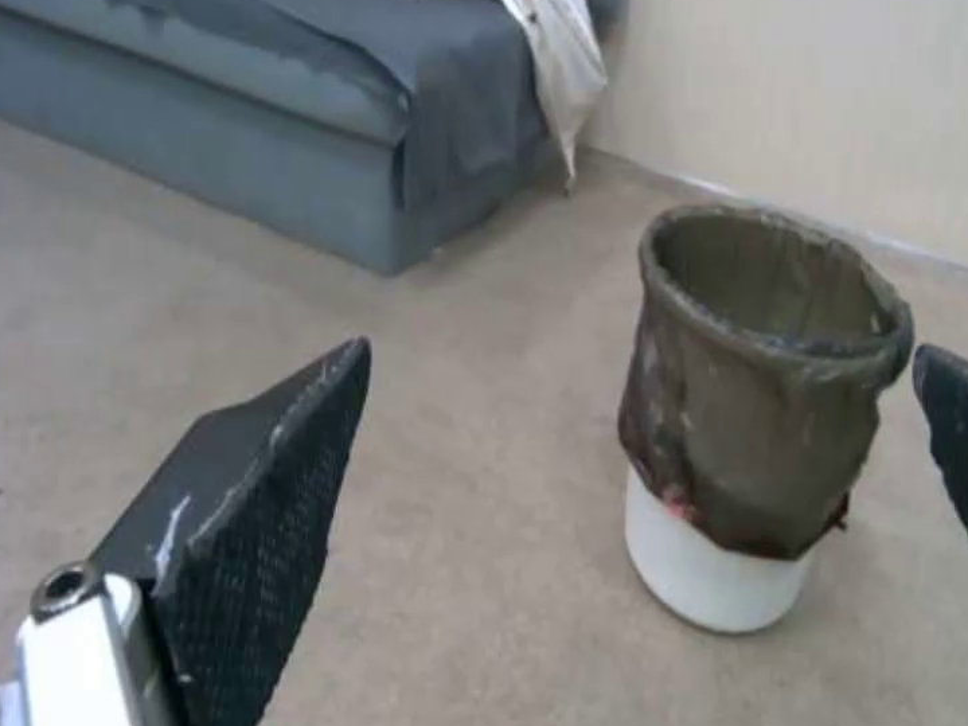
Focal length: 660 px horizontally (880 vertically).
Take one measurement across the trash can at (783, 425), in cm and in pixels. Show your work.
Physical size ~ 21.0 cm
Edges: (621, 404), (872, 437)
Apparent size = sqrt((872 - 621)**2 + (437 - 404)**2) = 253 px
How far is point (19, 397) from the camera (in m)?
0.68
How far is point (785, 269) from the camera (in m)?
0.68
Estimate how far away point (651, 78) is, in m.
1.48
